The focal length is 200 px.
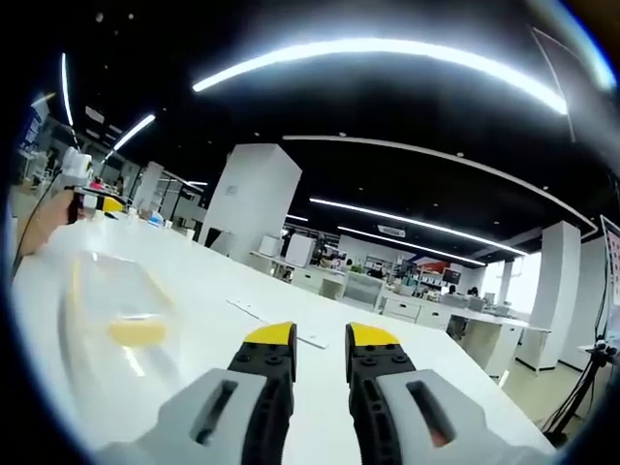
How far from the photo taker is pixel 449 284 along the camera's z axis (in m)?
4.356

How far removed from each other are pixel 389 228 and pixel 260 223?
118.30 inches

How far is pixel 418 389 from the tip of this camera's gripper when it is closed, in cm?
8.3

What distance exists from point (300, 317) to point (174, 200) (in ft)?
17.230

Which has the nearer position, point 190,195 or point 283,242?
point 283,242

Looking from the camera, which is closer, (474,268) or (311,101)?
(311,101)

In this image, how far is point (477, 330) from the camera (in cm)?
217.9

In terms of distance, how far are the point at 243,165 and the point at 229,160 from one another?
48.4 centimetres

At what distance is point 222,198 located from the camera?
125.99 inches

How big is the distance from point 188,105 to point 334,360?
389.2cm

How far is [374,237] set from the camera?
493.0 centimetres

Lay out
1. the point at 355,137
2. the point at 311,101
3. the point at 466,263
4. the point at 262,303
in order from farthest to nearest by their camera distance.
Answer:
the point at 466,263 > the point at 355,137 > the point at 311,101 > the point at 262,303

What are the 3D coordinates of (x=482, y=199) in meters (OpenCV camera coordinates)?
(2.772, -0.630, 2.663)

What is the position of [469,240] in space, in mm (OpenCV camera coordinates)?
(3703, 125, 4151)

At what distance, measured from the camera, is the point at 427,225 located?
14.072 feet

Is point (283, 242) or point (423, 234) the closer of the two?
point (283, 242)

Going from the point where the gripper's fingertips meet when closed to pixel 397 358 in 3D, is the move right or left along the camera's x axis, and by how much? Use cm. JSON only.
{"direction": "right", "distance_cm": 2.0}

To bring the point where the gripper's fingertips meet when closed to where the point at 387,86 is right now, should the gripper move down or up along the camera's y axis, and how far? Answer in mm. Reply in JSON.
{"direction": "up", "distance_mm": 1567}

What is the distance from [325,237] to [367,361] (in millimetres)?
5042

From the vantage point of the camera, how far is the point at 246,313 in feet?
1.512

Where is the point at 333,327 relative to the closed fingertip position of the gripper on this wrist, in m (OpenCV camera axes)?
(0.025, 0.217, 0.434)

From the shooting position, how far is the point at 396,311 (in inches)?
80.84

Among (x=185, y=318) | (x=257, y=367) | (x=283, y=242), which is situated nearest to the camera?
(x=257, y=367)

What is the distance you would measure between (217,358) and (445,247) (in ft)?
18.423

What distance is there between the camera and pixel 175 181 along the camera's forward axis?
4201 millimetres

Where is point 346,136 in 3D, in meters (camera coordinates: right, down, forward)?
(0.332, -1.328, 2.486)

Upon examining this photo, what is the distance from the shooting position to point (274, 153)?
10.460ft
